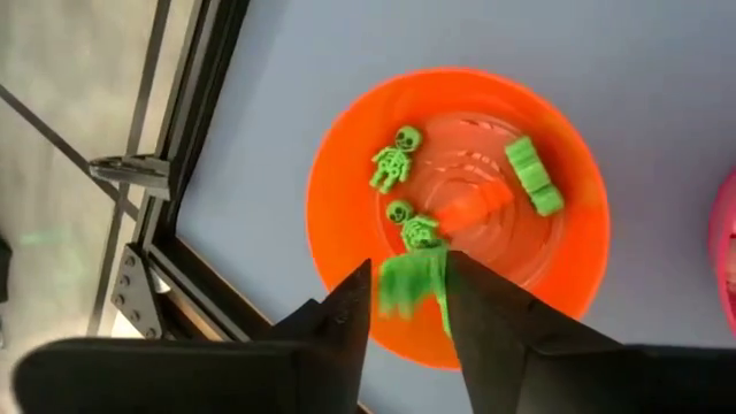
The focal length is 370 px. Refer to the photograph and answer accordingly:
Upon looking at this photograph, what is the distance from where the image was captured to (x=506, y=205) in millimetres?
168

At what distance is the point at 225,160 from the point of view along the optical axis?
245 mm

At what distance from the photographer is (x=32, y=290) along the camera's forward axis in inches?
90.84

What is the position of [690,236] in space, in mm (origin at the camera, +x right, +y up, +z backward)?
(124, -10, -143)

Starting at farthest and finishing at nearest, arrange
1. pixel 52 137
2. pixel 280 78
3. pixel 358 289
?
pixel 52 137, pixel 280 78, pixel 358 289

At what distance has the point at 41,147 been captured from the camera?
6.394ft

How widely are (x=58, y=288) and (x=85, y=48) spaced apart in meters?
1.403

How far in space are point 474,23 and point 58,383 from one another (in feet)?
0.586

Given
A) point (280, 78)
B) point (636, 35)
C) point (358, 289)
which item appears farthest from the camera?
point (280, 78)

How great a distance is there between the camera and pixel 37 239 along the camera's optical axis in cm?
216.5

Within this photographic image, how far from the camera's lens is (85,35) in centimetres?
159.8

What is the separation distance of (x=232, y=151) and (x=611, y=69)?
0.683 feet

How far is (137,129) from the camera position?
5.091ft

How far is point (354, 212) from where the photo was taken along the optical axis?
0.604ft

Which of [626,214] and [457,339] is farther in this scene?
[626,214]

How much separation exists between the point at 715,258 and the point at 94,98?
210.6 centimetres

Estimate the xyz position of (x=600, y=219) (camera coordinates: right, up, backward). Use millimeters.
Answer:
(73, -3, -118)

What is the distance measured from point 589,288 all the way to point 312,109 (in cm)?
15.9

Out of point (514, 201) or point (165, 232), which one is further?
point (165, 232)

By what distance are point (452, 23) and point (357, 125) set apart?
66 mm

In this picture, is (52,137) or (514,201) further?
(52,137)

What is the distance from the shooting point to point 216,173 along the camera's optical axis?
0.823 ft

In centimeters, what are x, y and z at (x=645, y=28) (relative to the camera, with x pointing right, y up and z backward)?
(10.3, 6.8, -13.8)
